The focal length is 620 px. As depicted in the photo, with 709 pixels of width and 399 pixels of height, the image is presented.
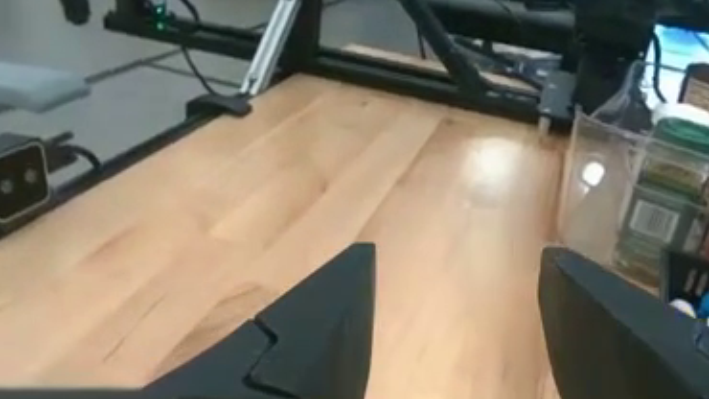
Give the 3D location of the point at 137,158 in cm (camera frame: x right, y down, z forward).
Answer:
(-17.5, -3.5, 52.4)

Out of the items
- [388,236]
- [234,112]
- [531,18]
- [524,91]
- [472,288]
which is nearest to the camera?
[472,288]

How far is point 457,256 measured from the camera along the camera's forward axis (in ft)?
1.452

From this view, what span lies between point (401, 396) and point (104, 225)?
0.774 feet

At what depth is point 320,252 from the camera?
16.89 inches

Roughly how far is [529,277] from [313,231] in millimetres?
156

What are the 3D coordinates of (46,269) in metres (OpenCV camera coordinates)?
(-0.180, 0.040, 0.387)

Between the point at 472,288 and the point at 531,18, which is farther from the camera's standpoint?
the point at 531,18

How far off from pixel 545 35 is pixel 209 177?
70.3 centimetres

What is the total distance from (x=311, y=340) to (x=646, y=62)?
25.55 inches

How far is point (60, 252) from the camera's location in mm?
404

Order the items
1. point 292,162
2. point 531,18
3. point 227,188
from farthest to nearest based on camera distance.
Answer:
point 531,18
point 292,162
point 227,188

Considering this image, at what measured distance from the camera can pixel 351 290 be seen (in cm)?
8.6

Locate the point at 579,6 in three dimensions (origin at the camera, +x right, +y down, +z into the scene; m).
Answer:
(0.191, -0.163, 0.504)

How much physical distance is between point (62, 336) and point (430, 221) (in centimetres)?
25.7

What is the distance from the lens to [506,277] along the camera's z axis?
424mm

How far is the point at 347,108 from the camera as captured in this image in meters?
0.683

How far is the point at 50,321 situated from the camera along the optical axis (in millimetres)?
349

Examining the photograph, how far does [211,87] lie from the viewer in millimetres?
709

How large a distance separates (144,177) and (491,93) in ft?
1.319

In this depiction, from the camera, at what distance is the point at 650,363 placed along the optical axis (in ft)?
0.216

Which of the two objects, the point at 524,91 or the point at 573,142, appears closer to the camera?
the point at 573,142

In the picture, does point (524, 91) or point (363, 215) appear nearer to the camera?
point (363, 215)
